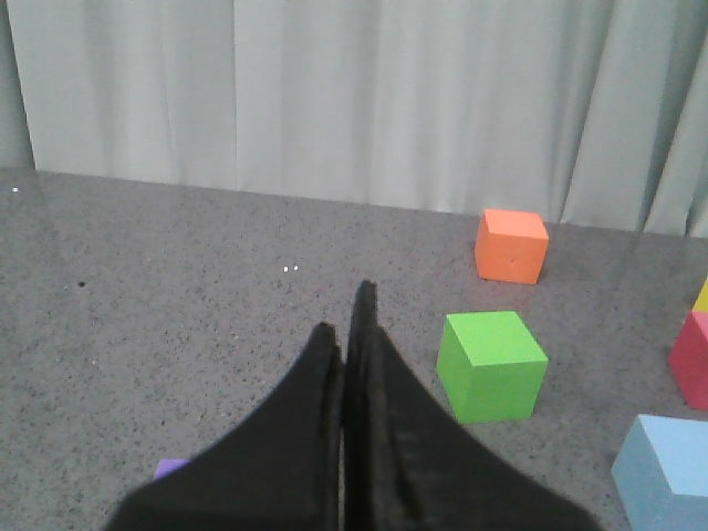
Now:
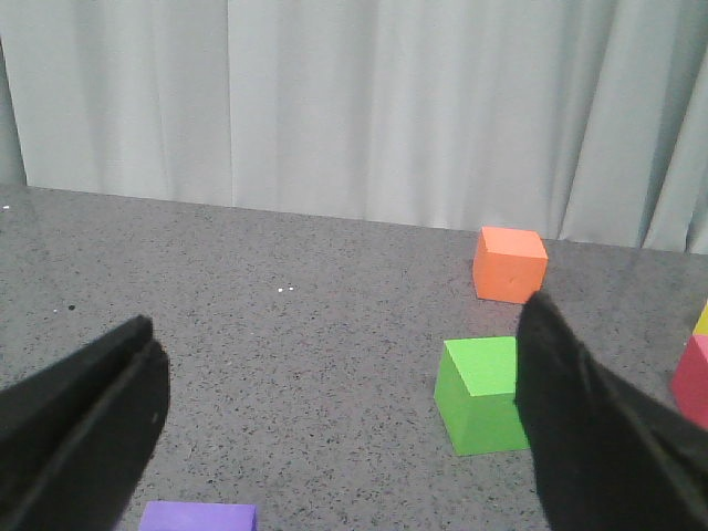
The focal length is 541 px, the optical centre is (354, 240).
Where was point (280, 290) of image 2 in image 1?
[285, 269]
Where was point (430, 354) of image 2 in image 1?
[433, 330]
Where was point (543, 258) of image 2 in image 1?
[545, 239]
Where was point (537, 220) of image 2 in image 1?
[538, 205]
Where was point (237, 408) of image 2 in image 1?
[244, 379]
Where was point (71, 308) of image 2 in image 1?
[80, 284]
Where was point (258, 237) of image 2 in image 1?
[263, 219]
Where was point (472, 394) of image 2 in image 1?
[474, 364]
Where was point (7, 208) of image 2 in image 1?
[15, 190]
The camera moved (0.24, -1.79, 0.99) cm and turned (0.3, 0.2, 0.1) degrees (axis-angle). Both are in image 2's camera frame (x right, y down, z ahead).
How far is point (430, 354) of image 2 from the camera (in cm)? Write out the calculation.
Same point in image 1: (433, 330)
Lens distortion: small
Corrected for the turn = (433, 330) rotated by (-0.3, -0.2, -0.1) degrees = (431, 333)
Shift in y = 333 - 354 = -21 px
Pixels from centre = 333 - 240 = 93 px
Depth = (focal length * move down - pixels from centre * move ahead) / shift = (541 * (-1.79) - 93 * 0.99) / (-21) = (-968.39 - 92.07) / (-21) = -1060.46 / (-21) = 50.5 cm
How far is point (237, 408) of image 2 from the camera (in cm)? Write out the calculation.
Same point in image 1: (244, 379)
Lens distortion: small
Corrected for the turn = (244, 379) rotated by (-0.3, -0.2, -0.1) degrees = (242, 382)
Shift in y = 382 - 408 = -26 px
Pixels from centre = 382 - 240 = 142 px
Depth = (focal length * move down - pixels from centre * move ahead) / shift = (541 * (-1.79) - 142 * 0.99) / (-26) = (-968.39 - 140.58) / (-26) = -1108.97 / (-26) = 42.7 cm
